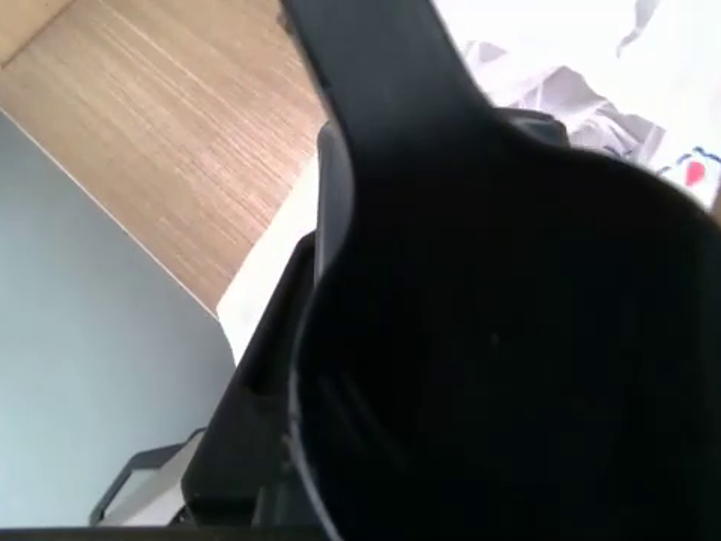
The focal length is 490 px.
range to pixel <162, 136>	40 cm
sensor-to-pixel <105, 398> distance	104 cm
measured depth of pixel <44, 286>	114 cm
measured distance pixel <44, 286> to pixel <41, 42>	86 cm
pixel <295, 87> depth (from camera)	40 cm
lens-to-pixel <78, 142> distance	41 cm
